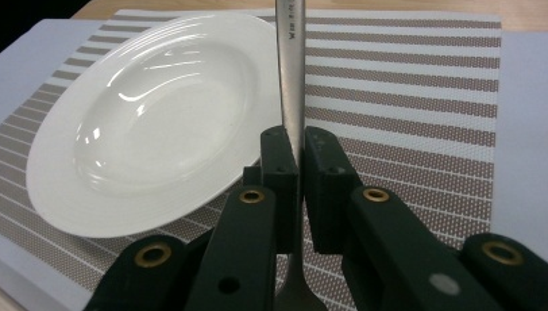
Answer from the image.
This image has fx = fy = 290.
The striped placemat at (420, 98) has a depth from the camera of 8.1 inches.
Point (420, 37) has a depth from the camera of 9.5 inches.
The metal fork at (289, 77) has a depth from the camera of 4.2 inches.
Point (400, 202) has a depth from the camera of 2.8 inches.
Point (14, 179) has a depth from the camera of 10.4 inches.
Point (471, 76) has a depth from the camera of 8.1 inches.
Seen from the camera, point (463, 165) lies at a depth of 6.8 inches.
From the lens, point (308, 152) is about 3.7 inches away.
